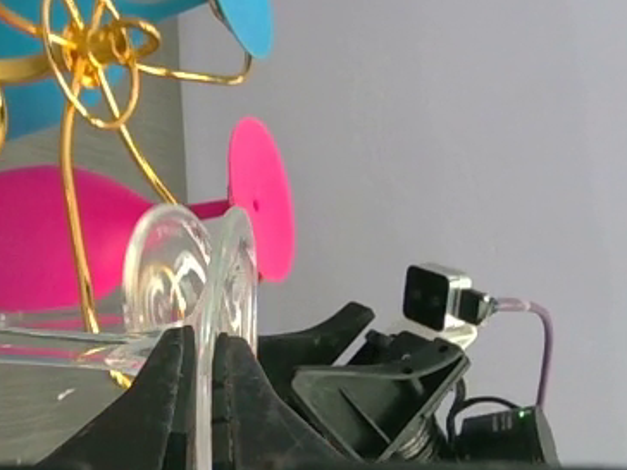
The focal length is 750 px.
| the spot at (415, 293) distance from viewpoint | 55.6 cm. |
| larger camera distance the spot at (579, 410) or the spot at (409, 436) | The spot at (579, 410). |
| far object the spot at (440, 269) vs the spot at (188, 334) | The spot at (440, 269). |
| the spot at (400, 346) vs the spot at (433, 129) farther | The spot at (433, 129). |
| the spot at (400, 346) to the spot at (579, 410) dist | 44.6 cm. |
